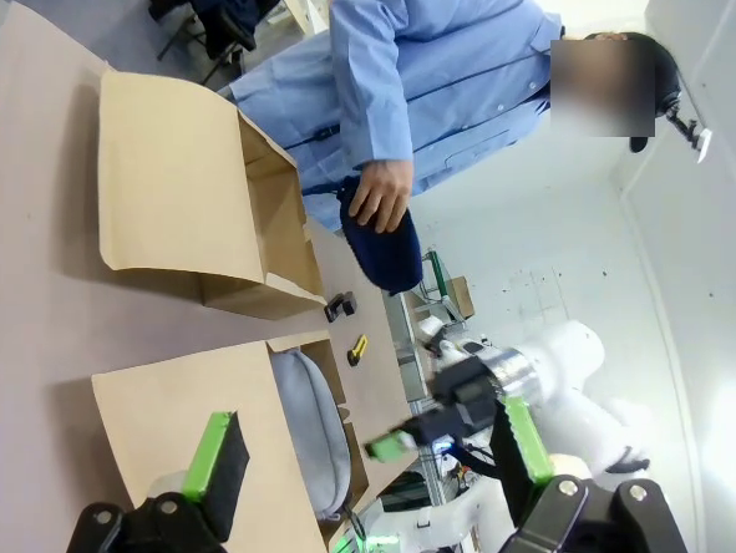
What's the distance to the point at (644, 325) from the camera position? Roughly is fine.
318 cm.

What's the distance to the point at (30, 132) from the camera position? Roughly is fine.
30 cm.

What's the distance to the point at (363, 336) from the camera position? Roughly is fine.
99 cm.

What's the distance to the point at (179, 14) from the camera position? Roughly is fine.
214 cm.

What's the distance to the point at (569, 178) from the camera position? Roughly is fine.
358 cm.

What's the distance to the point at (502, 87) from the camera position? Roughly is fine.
75 cm.

